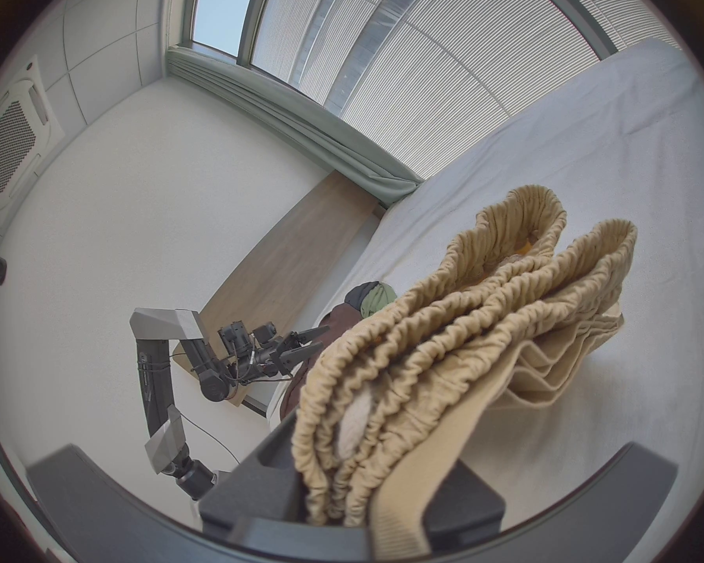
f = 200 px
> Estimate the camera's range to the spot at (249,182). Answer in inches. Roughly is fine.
About 43 in
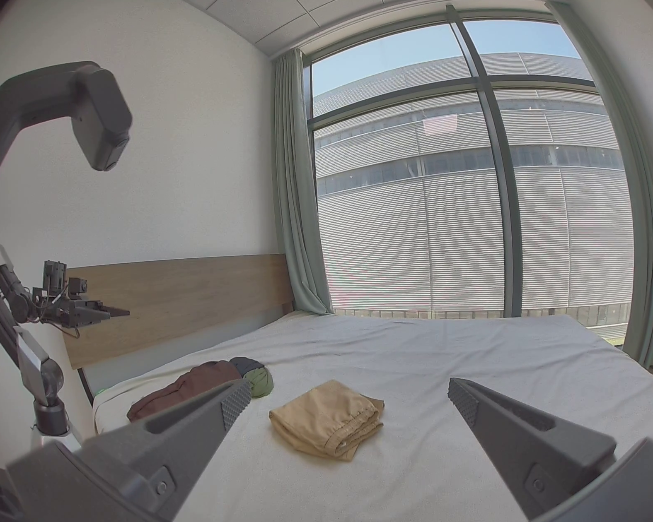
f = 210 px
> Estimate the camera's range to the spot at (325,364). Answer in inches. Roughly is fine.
About 32 in
